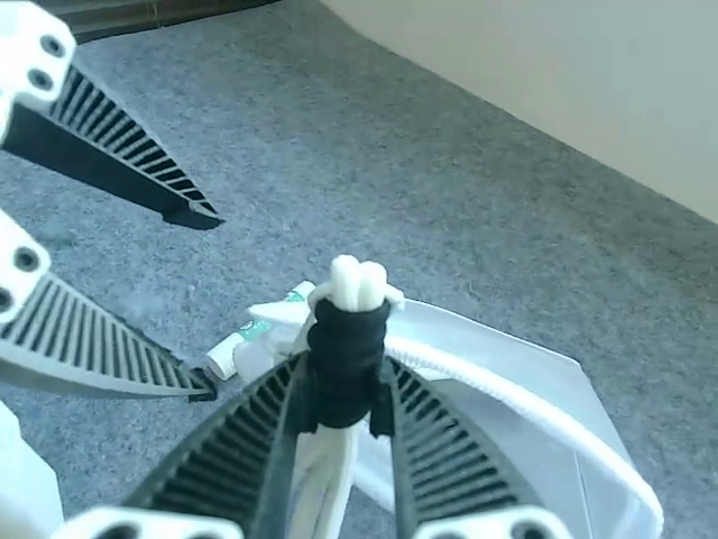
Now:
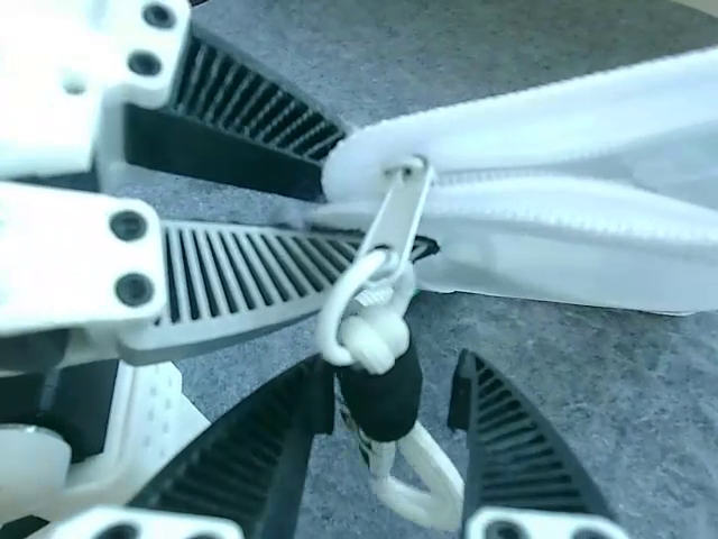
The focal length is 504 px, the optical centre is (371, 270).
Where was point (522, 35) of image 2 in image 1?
[364, 117]
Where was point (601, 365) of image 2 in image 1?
hidden
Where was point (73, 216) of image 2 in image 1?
out of view
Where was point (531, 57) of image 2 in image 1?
[371, 137]
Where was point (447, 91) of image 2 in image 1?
[299, 162]
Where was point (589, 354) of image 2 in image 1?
hidden
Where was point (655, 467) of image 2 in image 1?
hidden
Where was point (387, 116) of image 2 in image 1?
[244, 181]
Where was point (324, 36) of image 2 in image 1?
[185, 99]
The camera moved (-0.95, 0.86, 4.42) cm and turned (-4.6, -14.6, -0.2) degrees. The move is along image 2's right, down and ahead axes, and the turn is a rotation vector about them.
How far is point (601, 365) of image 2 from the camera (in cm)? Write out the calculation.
Same point in image 1: hidden, so can't triangulate
Depth ≈ 24.8 cm
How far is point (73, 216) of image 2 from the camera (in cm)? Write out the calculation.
Same point in image 1: out of view, so can't triangulate
Depth ≈ 7.5 cm
